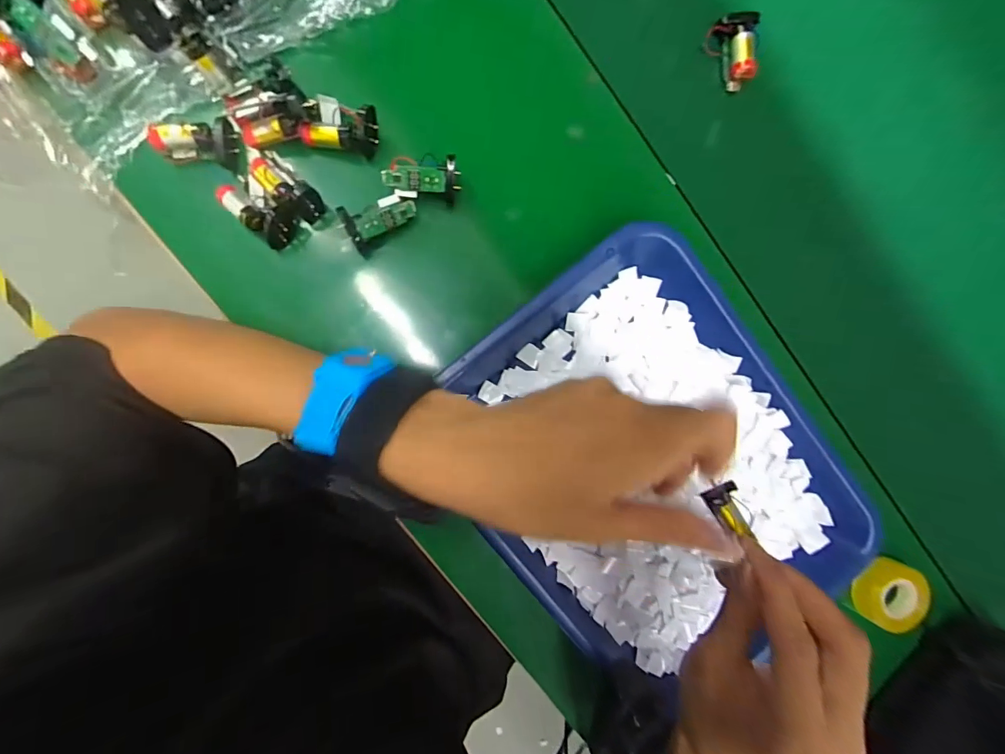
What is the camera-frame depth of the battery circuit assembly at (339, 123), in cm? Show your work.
Opposite edges: (298, 125), (379, 141)
Real span across the line of sight ≈ 5.8 cm
Apparent span = √((379 - 298)² + (141 - 125)²) = 83 px
Focal length ≈ 430 px
Depth = focal length · real span / apparent span = 430 · 5.8 / 83 = 30.0 cm
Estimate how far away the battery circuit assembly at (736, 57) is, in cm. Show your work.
Opposite edges: (733, 12), (729, 94)
Real span across the line of sight ≈ 6.5 cm
Apparent span = √((733 - 729)² + (94 - 12)²) = 82 px
Depth = focal length · real span / apparent span = 430 · 6.5 / 82 = 34.1 cm
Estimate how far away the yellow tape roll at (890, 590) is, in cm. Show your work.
Opposite edges: (859, 575), (926, 617)
Real span across the line of sight ≈ 7.1 cm
Apparent span = √((926 - 859)² + (617 - 575)²) = 79 px
Depth = focal length · real span / apparent span = 430 · 7.1 / 79 = 38.6 cm
